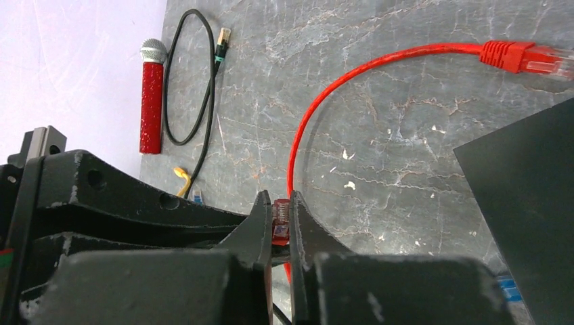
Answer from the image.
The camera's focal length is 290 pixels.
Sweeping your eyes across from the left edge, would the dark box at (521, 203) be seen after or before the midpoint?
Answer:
after
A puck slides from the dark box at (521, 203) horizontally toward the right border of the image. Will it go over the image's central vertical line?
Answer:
no
